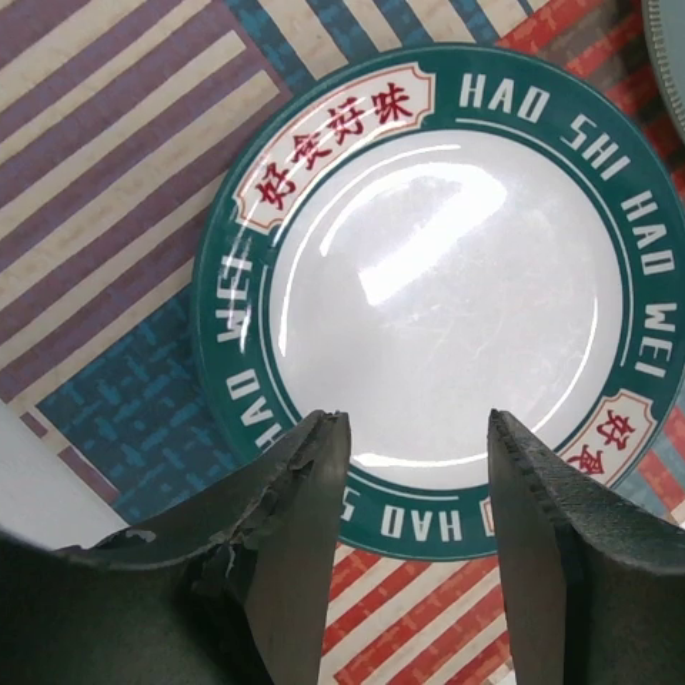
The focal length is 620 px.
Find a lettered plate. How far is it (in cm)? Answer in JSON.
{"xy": [444, 270], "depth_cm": 25.3}
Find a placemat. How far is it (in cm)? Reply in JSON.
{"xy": [32, 127], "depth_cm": 22.2}
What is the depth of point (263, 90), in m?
0.23
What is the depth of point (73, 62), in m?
0.22
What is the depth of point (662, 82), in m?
0.24
